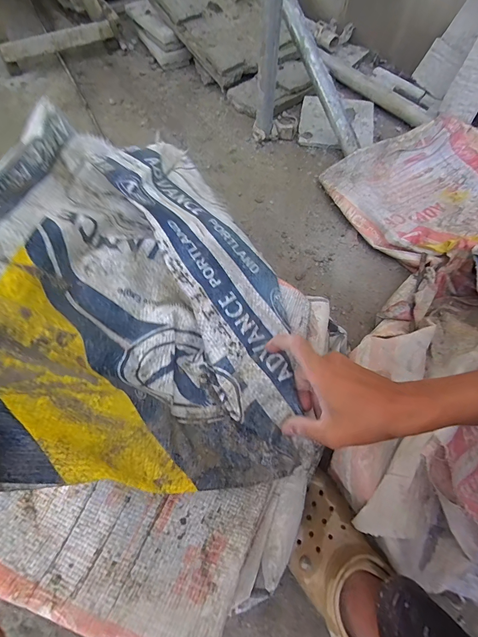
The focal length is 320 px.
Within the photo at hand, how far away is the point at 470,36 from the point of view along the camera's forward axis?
2.640 ft

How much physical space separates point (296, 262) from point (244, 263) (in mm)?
344

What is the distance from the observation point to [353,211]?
0.751 metres

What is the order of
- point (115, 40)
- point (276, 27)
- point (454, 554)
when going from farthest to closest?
point (115, 40)
point (276, 27)
point (454, 554)

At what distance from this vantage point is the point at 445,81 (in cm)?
88.7

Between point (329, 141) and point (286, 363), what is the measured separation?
2.662ft

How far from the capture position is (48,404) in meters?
0.233

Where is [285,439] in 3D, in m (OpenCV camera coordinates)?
(0.053, 0.135, 0.367)

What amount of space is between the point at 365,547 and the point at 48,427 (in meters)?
0.427

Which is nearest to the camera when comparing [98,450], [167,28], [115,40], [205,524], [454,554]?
[98,450]

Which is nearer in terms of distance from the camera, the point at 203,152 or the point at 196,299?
the point at 196,299

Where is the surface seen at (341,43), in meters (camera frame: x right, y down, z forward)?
(0.368, -0.988, 1.123)

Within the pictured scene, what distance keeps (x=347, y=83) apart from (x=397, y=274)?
28.56 inches

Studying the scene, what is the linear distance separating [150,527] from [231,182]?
0.787 metres

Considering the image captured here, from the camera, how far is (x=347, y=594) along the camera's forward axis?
0.405 m

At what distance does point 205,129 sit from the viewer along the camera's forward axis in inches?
38.54

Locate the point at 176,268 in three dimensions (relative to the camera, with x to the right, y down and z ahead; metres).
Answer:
(-0.072, -0.059, 0.372)

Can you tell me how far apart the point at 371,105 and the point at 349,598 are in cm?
119.2

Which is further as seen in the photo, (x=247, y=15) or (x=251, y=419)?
(x=247, y=15)

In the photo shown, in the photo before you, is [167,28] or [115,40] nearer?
[167,28]

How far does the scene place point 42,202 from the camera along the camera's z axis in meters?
0.354

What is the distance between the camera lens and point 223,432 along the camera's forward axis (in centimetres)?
34.7

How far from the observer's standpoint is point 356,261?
73.7 centimetres
